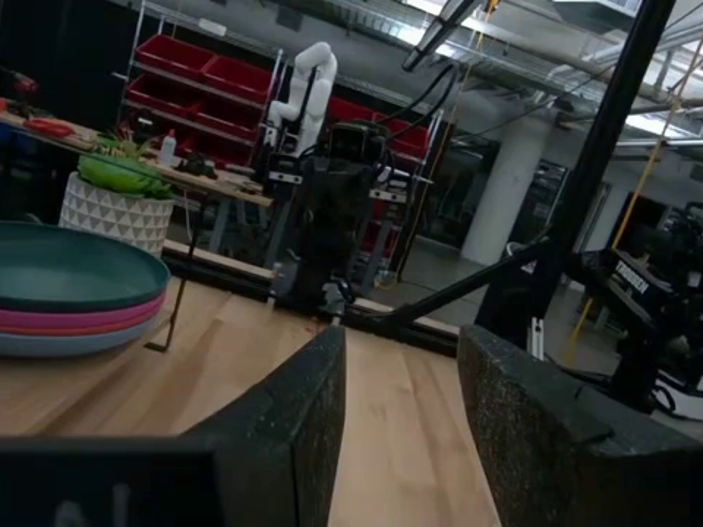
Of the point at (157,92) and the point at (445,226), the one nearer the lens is the point at (157,92).
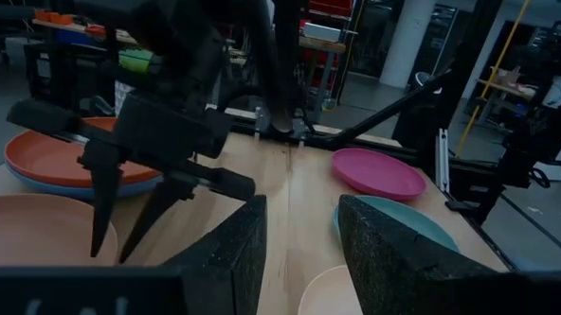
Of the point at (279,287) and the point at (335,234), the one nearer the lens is the point at (279,287).
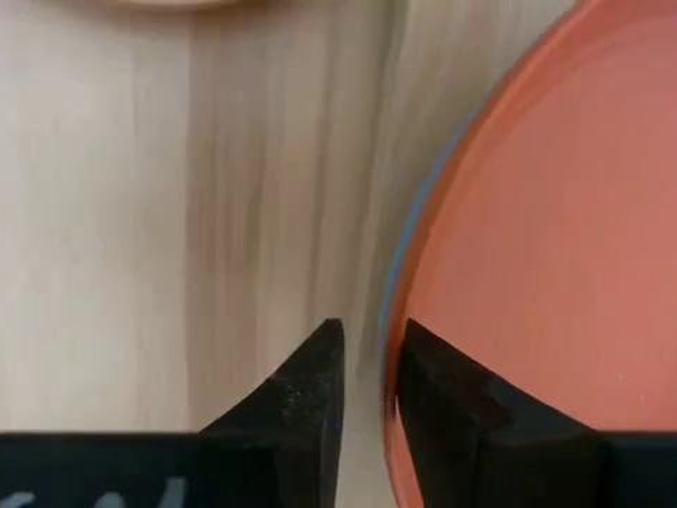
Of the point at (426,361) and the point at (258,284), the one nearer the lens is the point at (426,361).
